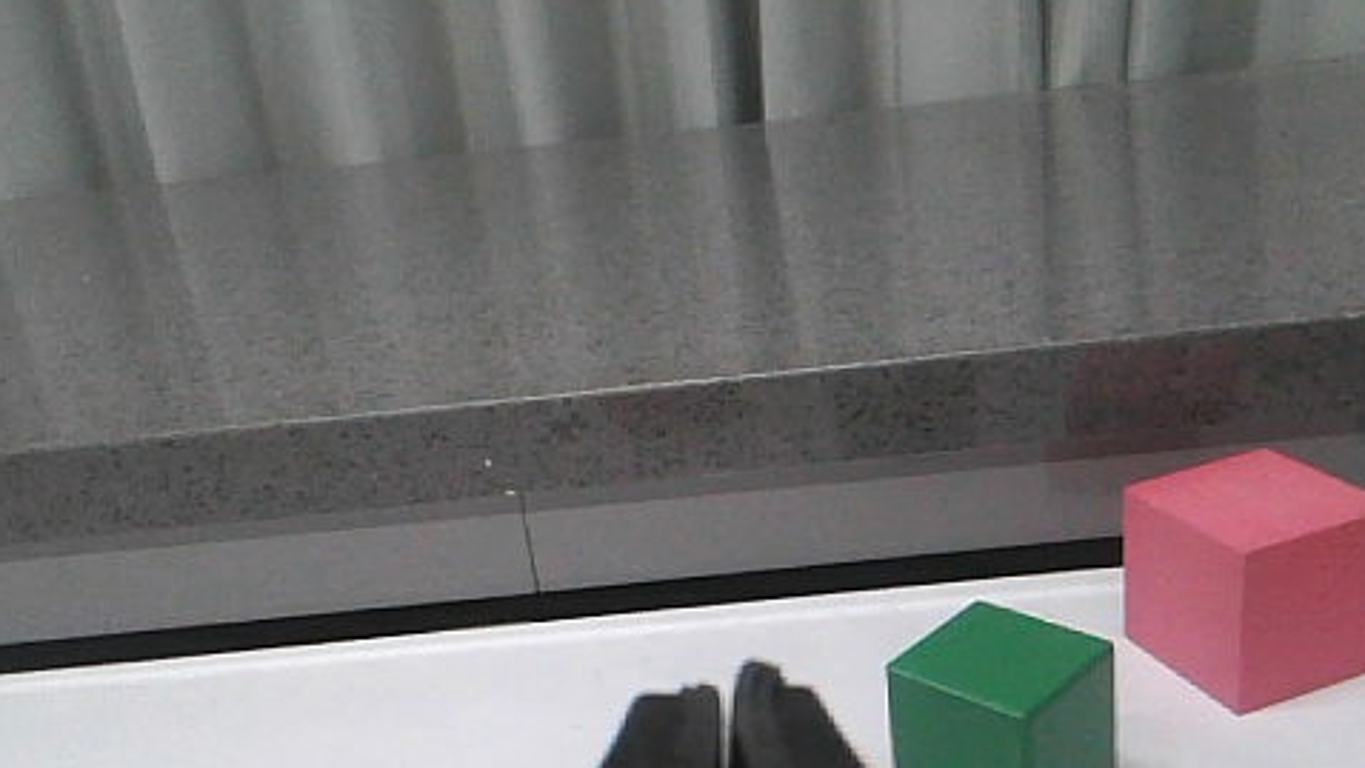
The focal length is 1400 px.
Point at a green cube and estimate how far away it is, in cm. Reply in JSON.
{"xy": [1000, 698], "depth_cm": 39.2}
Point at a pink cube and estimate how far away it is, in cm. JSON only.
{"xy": [1255, 549], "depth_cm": 43.6}
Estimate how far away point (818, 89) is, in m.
1.141
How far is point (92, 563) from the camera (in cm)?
56.9
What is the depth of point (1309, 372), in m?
0.521
